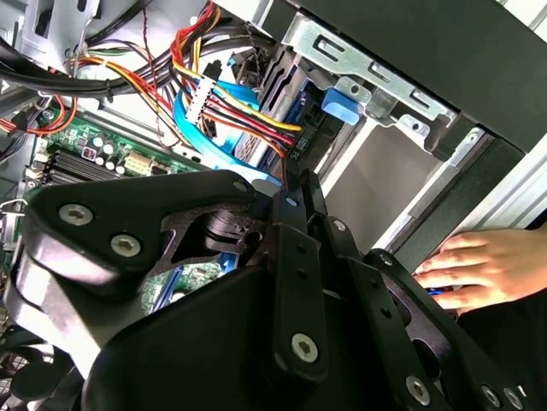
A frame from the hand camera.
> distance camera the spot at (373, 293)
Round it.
9 cm
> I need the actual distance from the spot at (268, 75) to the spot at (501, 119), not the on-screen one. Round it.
15 cm
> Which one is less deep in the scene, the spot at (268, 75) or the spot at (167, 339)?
the spot at (167, 339)
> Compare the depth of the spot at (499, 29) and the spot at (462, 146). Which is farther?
the spot at (462, 146)
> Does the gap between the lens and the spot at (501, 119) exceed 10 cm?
yes
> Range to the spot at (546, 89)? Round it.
14 cm
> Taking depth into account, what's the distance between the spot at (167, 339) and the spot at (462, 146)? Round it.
15 cm
